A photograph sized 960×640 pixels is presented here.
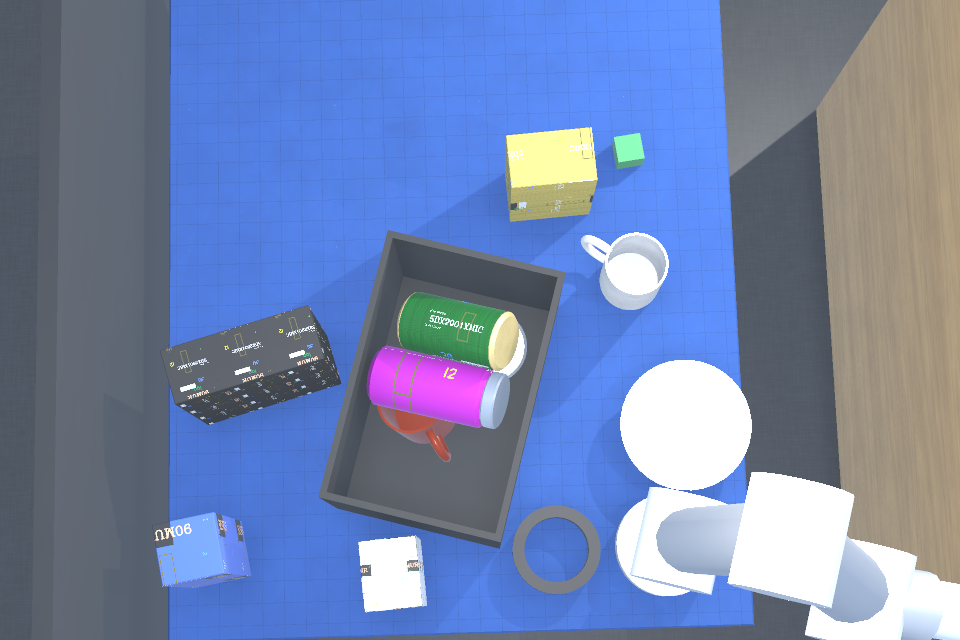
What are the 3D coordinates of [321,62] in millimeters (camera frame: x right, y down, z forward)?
(-199, -323, 2074)

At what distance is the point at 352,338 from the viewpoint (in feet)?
6.61

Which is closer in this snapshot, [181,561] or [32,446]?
[181,561]

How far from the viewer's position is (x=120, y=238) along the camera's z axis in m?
1.92

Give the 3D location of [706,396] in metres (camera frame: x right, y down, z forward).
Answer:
(0.273, 0.092, 1.992)

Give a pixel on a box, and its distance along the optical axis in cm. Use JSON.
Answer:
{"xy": [201, 551], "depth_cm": 177.1}

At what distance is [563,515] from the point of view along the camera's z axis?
1.95 m

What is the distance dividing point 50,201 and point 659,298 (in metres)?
0.75

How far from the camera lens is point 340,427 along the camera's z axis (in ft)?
5.83

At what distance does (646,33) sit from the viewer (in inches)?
81.75

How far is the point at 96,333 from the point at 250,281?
279mm

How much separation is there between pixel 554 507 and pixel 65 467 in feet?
1.95

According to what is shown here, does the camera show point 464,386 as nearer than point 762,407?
Yes

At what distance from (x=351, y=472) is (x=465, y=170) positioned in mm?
398

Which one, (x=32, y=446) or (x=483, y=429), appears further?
(x=32, y=446)

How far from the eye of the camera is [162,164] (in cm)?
219.1

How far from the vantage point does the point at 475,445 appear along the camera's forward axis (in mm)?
1988

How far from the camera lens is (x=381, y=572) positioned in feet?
6.02
